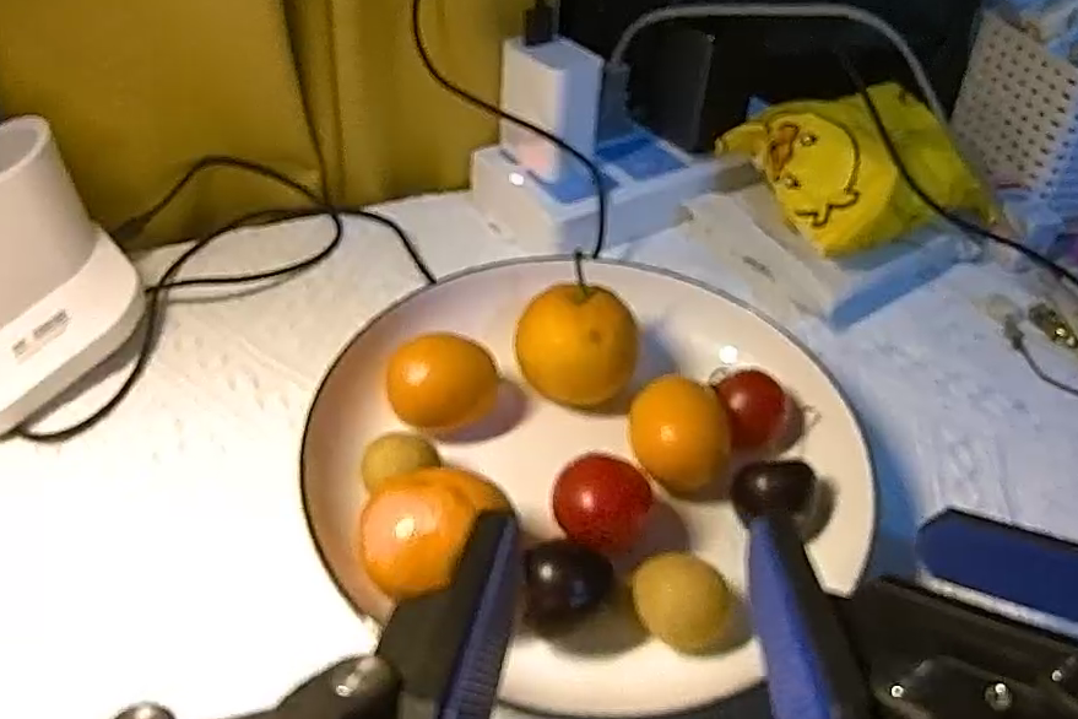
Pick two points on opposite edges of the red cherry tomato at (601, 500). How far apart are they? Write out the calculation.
Actual size ≈ 2.8 cm
Edges: (556, 479), (643, 521)
Size in the image = sqrt((643 - 556)^2 + (521 - 479)^2) = 97 px
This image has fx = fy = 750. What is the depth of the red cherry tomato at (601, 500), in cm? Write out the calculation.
Distance = focal length * actual size / size in the image = 750 * 2.8 / 97 = 21.6 cm
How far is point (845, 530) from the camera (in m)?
0.218
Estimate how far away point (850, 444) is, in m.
0.240
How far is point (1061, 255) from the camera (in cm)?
37.6
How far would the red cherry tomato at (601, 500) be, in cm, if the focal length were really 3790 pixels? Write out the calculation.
Distance = focal length * actual size / size in the image = 3790 * 2.8 / 97 = 109.4 cm
